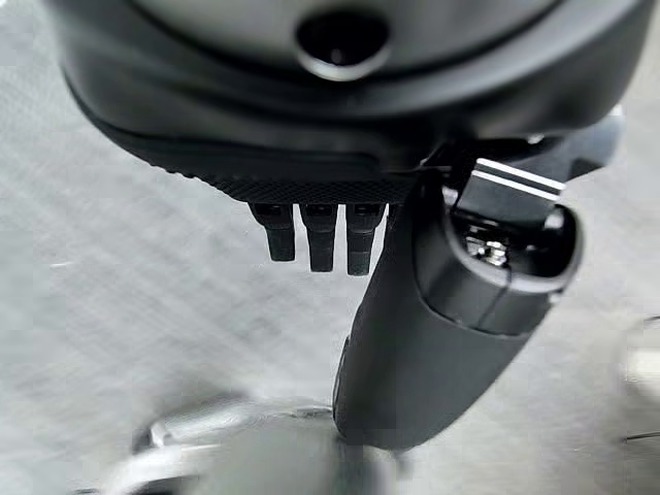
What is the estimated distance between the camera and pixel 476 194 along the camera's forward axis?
59mm

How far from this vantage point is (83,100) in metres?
0.054

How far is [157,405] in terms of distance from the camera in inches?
23.53

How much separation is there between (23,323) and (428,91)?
81.7cm

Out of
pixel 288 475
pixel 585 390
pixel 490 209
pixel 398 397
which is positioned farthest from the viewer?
pixel 585 390

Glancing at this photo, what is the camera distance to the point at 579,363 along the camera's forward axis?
0.786 m

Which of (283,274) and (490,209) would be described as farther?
(283,274)

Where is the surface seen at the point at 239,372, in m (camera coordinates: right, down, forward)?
(-0.211, 0.225, 0.634)

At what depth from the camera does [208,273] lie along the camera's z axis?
651 millimetres

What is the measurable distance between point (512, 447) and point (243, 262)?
0.736 metres

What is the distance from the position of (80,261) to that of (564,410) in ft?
3.673

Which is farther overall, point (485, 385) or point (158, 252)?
point (158, 252)

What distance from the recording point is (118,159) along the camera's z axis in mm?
651

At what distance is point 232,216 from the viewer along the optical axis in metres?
0.677

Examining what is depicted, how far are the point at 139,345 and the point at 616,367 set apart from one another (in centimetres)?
112.3

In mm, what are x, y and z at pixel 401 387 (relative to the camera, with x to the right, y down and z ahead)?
(15, 33, 83)

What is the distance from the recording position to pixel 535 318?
6.4 cm

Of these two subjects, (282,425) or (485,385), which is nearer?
(485,385)

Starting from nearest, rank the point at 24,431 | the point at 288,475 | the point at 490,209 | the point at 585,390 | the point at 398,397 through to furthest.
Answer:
the point at 490,209 → the point at 398,397 → the point at 288,475 → the point at 24,431 → the point at 585,390

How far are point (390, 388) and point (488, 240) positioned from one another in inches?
1.86

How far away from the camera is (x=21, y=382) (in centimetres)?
56.1

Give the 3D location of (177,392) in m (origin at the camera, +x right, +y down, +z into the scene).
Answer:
(-0.321, 0.253, 0.608)

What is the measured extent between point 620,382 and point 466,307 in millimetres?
1056
